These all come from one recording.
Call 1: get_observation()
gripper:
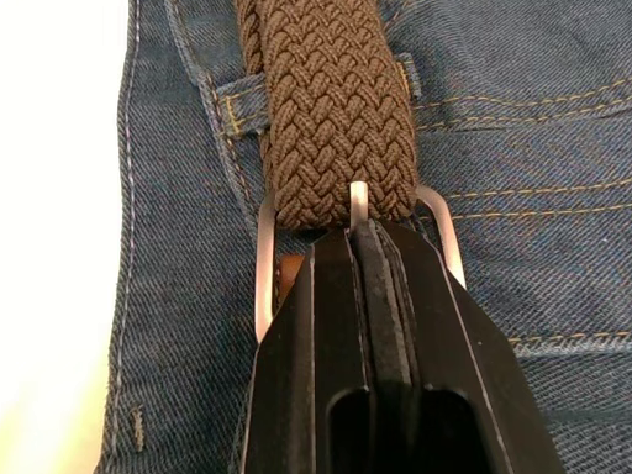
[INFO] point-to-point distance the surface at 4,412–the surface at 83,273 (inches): 1.3
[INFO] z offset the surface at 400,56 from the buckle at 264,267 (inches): 0.8
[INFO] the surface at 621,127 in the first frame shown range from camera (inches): 4.3
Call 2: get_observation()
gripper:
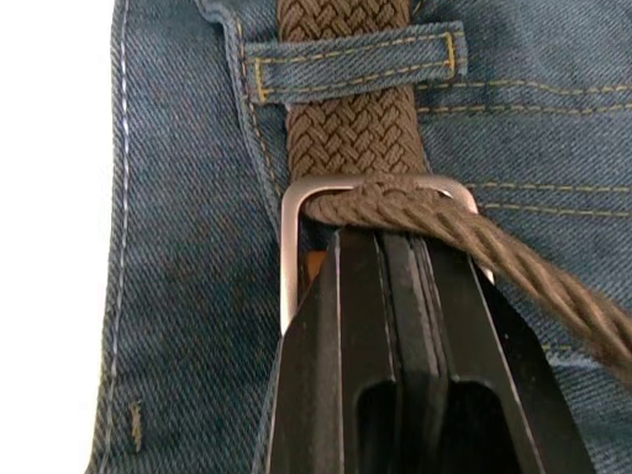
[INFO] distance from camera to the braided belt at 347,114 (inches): 4.2
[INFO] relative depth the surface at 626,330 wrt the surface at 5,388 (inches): -1.4
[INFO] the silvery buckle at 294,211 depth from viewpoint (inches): 3.8
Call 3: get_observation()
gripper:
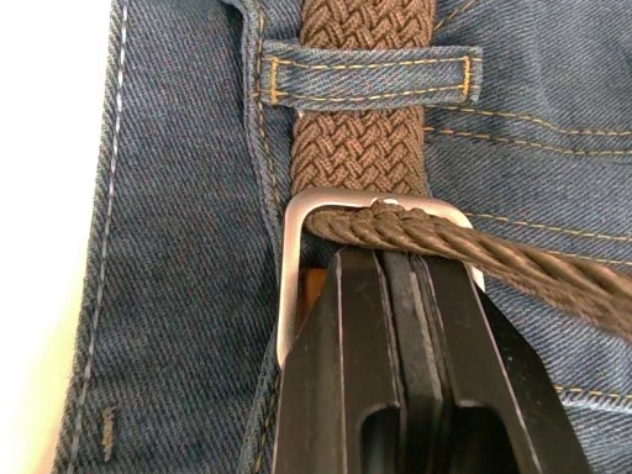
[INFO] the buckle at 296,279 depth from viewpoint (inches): 3.5
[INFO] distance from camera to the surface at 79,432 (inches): 3.5
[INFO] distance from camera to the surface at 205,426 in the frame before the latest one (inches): 3.6
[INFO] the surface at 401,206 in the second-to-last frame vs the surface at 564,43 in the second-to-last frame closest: surface at 401,206 in the second-to-last frame
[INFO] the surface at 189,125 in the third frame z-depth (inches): 4.1
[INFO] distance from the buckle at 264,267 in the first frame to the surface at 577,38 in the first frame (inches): 4.1
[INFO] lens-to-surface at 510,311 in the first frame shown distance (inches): 3.6
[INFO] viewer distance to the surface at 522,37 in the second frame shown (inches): 4.6
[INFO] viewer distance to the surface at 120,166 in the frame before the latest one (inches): 4.4
